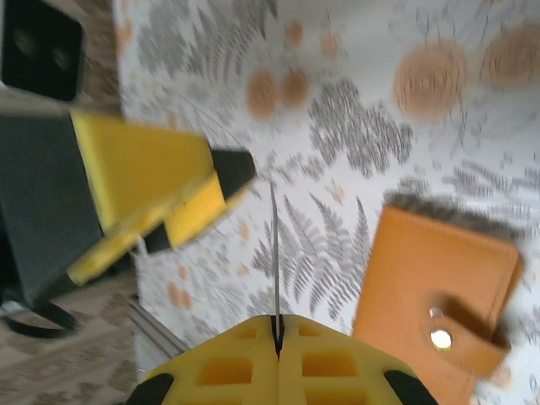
1. What is the depth value of the surface at (461, 210) (centimeters)?
18.4cm or so.
2. Camera distance of the surface at (483, 346) (centimeters)?
Its depth is about 16.2cm.
3. Let me know the depth of the surface at (93, 106). [centimeters]
58.7cm.
4. The surface at (405, 121) — depth (centimeters)?
It's 20.1cm away.
5. How far is the surface at (483, 346) away from the surface at (520, 169) (centimeters)?
Looks like 8.8cm.
6. Between the surface at (369, 134) and the surface at (226, 142), which is further from where the shot was taken?
The surface at (226, 142) is the more distant one.
7. I'd like to know the distance between the surface at (461, 210) and the surface at (369, 134). [centimeters]
About 7.4cm apart.
